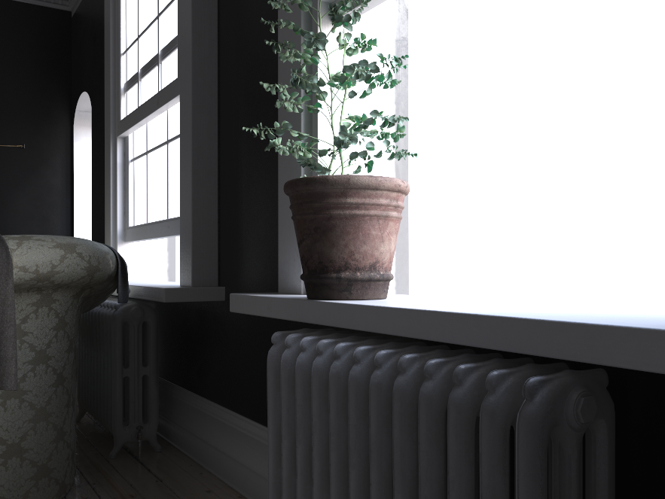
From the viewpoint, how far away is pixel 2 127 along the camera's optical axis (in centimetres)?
637

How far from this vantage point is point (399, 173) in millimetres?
2533

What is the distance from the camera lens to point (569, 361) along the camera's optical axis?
148 centimetres

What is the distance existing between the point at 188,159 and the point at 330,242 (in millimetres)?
1649

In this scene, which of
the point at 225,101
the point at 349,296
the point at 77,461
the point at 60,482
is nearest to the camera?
the point at 349,296

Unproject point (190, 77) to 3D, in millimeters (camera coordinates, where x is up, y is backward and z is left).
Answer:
(825, -3261, 680)

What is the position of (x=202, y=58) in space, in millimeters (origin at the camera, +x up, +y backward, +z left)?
(926, -3288, 627)

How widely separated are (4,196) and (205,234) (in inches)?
156

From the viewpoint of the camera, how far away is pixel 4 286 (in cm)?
244

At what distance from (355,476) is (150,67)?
10.5ft

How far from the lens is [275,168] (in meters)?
2.78

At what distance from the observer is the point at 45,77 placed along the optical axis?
259 inches

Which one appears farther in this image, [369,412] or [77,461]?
[77,461]

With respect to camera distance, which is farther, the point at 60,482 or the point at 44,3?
the point at 44,3

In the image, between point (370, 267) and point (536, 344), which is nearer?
point (536, 344)

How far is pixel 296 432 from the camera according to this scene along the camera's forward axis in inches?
69.2

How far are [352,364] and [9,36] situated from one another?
6140mm

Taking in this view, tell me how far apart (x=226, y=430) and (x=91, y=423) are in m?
1.61

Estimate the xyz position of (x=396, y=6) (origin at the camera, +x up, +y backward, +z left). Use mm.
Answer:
(918, -2544, -242)

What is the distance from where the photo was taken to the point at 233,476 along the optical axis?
9.89 feet

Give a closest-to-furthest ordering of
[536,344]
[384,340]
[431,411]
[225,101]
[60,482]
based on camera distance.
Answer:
1. [536,344]
2. [431,411]
3. [384,340]
4. [60,482]
5. [225,101]

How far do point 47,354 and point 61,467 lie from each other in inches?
19.9

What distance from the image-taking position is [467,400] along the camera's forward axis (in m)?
1.24
